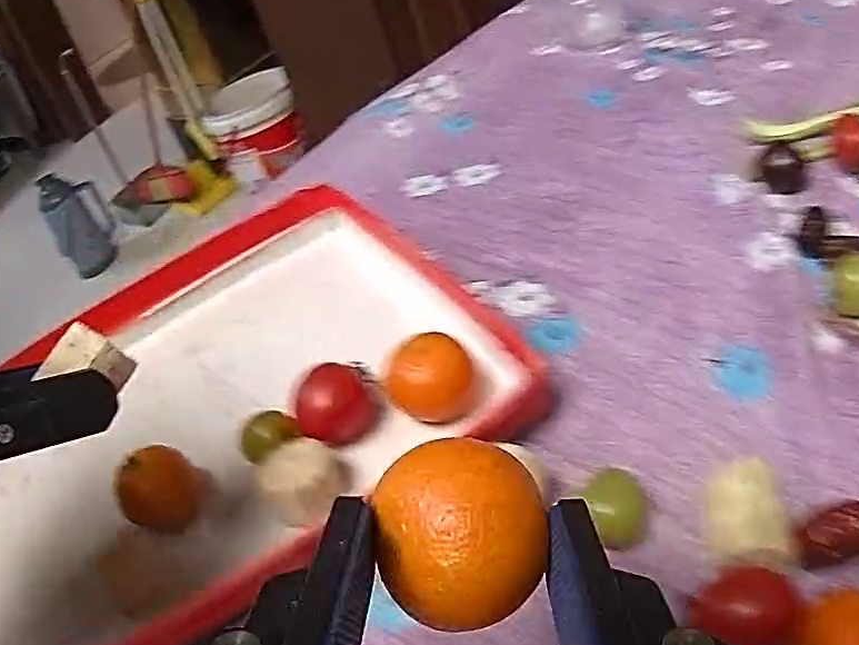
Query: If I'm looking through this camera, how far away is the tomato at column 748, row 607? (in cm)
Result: The depth is 16.7 cm.
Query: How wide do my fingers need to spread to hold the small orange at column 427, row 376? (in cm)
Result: It measures about 3.5 cm.
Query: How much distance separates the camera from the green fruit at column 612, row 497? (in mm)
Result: Estimated at 213 mm.
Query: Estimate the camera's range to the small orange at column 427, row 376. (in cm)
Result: 25.8 cm or so.
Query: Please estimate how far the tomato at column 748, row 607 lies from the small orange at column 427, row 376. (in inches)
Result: That's roughly 5.6 in.
